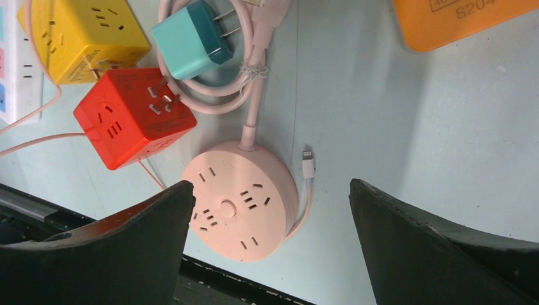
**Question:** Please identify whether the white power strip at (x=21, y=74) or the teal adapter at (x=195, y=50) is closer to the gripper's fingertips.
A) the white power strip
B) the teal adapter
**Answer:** B)

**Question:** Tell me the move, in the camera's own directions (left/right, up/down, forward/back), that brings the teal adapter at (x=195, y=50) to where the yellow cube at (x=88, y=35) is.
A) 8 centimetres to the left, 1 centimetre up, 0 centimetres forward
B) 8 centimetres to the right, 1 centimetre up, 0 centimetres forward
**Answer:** A)

